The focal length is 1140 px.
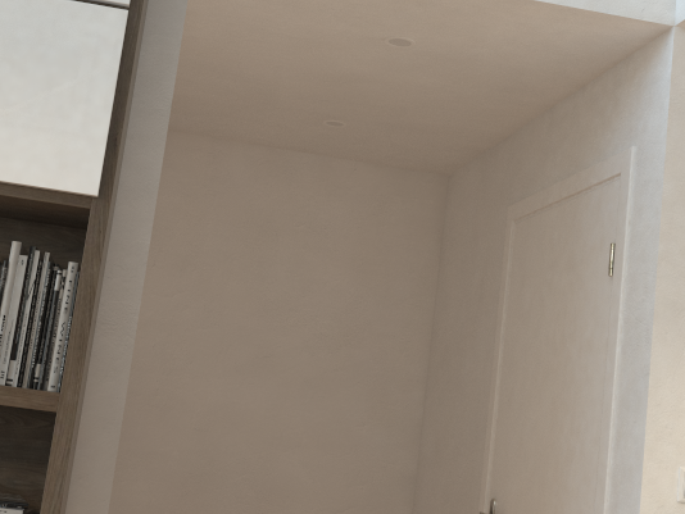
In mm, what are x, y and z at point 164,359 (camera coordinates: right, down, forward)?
(-700, 403, 4479)

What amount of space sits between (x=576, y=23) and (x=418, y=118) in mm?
1117

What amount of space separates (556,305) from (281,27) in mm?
1137

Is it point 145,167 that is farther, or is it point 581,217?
point 581,217

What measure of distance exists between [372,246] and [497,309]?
911mm

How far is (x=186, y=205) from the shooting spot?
4.57m

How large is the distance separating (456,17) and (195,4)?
0.71m

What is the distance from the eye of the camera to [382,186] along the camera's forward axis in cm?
473

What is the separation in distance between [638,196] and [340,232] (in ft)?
6.28

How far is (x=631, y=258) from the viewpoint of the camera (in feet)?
9.53

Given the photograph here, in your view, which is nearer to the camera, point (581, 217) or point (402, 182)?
point (581, 217)

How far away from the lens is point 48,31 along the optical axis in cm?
220

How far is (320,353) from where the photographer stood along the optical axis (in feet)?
15.1

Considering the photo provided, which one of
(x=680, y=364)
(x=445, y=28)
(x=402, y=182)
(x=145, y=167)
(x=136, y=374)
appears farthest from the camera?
(x=402, y=182)

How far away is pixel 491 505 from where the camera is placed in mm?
3651

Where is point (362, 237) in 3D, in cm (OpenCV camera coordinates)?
(8, -8, 469)

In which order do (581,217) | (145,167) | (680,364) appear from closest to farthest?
(145,167) < (680,364) < (581,217)

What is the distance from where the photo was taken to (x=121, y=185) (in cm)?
253

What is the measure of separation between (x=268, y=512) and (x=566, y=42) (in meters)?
2.31

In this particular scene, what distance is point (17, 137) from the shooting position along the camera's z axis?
2.17 metres

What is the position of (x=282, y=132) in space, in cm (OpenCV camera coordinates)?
(-23, -48, 440)

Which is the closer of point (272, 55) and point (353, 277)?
point (272, 55)

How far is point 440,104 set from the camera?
3.76 m
